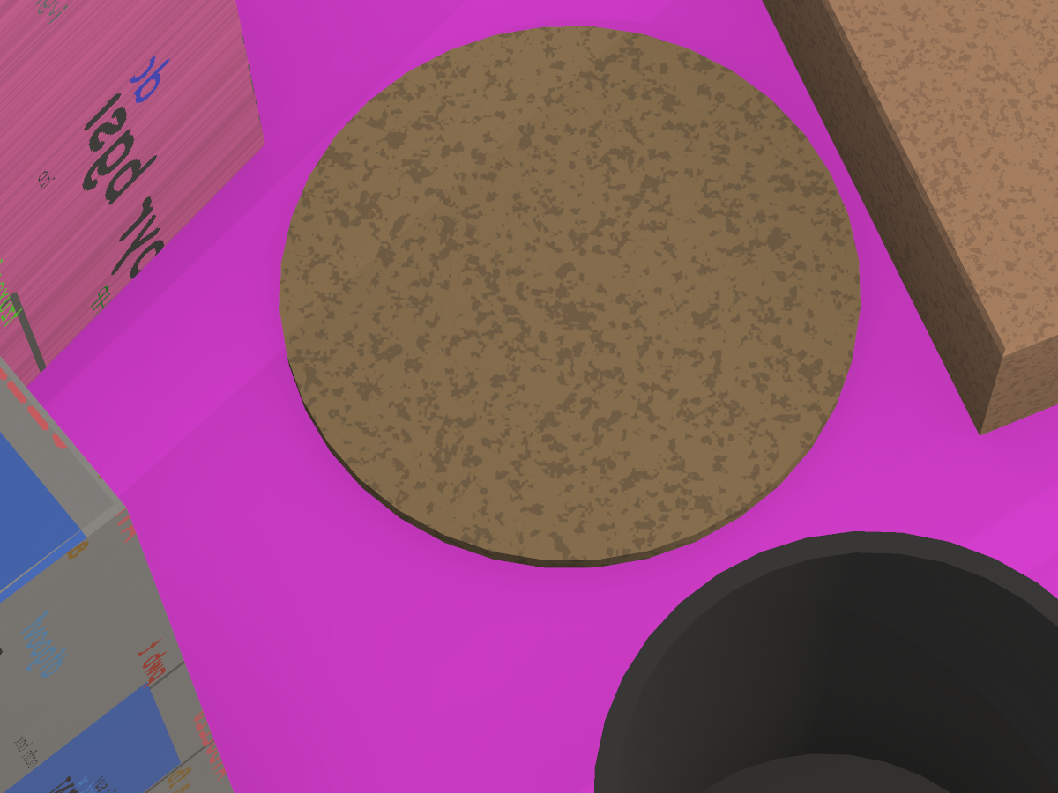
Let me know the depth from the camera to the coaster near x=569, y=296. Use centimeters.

Roughly 58.5 cm

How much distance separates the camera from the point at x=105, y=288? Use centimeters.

Roughly 58.5 cm

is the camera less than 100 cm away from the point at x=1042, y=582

Yes

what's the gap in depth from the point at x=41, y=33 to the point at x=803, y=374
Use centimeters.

Roughly 7.6 cm

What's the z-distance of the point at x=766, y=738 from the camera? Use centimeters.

Roughly 54.2 cm

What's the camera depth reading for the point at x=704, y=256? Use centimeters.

Roughly 58.8 cm

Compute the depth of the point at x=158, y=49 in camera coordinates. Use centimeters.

Roughly 54.0 cm

